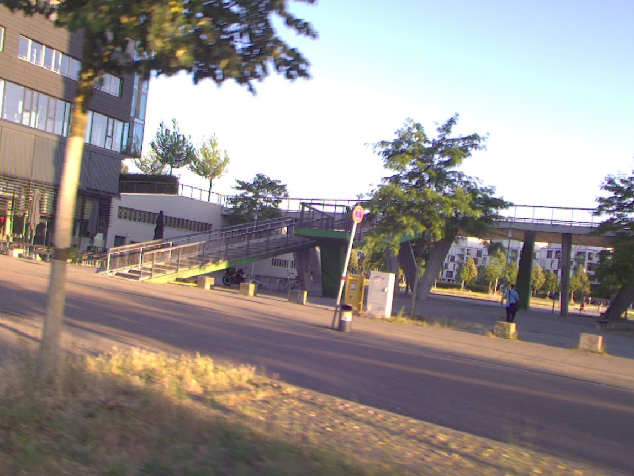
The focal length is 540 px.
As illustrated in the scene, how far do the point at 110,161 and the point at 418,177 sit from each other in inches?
1217

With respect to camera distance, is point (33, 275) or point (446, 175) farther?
point (33, 275)

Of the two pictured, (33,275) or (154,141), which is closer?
(33,275)

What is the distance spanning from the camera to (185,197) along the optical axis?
165 feet

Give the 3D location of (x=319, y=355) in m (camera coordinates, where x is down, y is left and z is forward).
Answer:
(2.14, -0.05, 10.18)

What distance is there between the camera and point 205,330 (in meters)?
11.8

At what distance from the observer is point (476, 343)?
14.6 meters

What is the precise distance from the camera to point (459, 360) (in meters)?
11.4

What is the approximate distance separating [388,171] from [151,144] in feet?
130

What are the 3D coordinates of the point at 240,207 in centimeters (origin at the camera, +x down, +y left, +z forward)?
(-226, 602, 4339)

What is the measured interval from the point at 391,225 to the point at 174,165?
128ft

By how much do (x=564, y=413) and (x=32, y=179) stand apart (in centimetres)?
3905

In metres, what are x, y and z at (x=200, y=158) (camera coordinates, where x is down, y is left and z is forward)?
(-8.36, 12.93, 61.49)

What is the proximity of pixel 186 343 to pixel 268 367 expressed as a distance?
7.15 ft

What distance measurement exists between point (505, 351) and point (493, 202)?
702 cm

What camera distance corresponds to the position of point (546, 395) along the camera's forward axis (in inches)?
343

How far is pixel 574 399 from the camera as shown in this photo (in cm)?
869

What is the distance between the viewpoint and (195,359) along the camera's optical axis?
8.69 metres

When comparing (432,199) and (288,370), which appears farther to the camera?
(432,199)

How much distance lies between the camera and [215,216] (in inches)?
2108

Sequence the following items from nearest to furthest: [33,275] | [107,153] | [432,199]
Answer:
[432,199] < [33,275] < [107,153]

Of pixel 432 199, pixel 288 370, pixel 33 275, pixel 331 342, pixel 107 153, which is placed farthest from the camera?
pixel 107 153

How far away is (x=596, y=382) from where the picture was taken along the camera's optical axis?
406 inches
